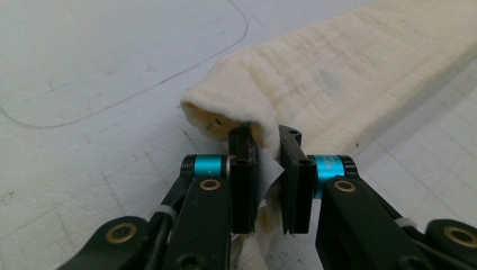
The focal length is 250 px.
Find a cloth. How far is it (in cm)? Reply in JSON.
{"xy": [288, 89], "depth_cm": 12.3}
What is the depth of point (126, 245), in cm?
5.4
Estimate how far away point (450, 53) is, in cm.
13.7
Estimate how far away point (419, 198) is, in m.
0.116
